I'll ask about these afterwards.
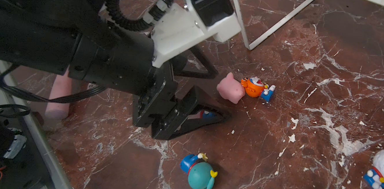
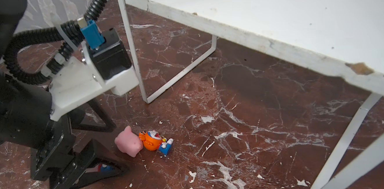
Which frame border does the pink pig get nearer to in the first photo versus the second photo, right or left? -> right
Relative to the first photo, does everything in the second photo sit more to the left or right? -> left
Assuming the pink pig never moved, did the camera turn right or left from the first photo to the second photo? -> right
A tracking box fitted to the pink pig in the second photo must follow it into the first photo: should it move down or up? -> up
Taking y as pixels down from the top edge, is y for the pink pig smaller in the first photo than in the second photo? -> yes
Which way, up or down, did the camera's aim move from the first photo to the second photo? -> up
